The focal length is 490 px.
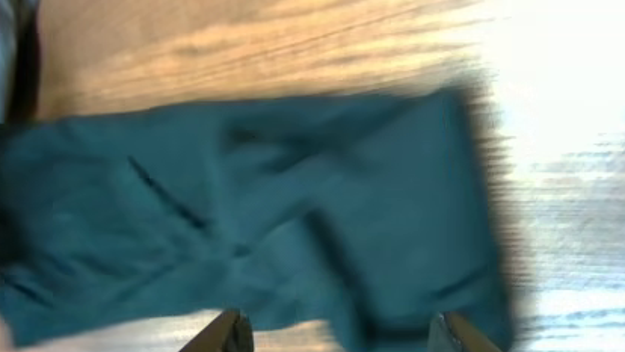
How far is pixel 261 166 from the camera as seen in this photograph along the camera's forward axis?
289mm

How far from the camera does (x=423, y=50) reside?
236mm

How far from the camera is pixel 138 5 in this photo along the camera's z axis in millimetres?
353

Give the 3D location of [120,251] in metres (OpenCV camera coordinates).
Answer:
(-0.142, 0.056, 0.373)

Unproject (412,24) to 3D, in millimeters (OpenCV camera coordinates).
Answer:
(50, -75, 237)

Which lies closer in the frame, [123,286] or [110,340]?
[123,286]

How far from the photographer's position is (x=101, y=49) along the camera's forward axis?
38.6cm

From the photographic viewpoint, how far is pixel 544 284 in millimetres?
222

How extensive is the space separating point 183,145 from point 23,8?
0.224m

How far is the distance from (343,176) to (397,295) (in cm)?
6.9

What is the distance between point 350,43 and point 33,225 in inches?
11.52

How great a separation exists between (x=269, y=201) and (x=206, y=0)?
137mm

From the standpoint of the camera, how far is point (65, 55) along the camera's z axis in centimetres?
41.6

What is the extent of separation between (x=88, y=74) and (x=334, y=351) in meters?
0.289

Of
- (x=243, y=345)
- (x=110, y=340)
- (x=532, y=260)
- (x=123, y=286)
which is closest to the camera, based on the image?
(x=243, y=345)

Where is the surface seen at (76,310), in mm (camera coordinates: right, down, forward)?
(-185, 105, 398)

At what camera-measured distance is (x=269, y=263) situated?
0.985ft

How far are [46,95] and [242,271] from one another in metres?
0.265

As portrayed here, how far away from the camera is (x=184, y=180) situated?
0.335 metres

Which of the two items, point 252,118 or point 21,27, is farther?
point 21,27

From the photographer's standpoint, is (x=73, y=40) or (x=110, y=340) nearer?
(x=73, y=40)

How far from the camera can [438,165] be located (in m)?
0.232

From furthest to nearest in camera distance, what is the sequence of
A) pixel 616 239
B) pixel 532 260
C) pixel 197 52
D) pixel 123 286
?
pixel 123 286 > pixel 197 52 > pixel 532 260 > pixel 616 239
